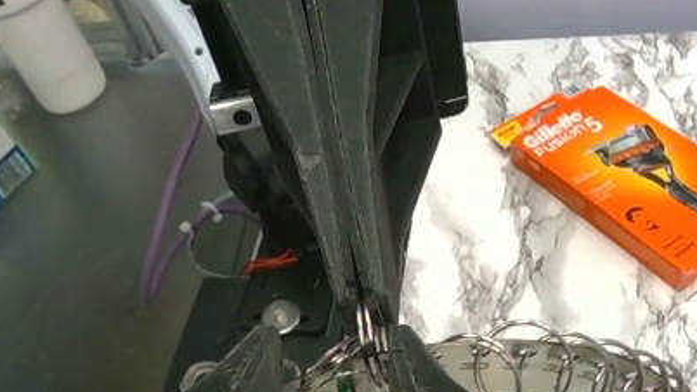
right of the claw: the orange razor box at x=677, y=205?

yes

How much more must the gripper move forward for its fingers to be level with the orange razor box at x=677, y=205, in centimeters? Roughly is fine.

The remaining forward travel before the fingers are even with the orange razor box at x=677, y=205 is 26 cm.

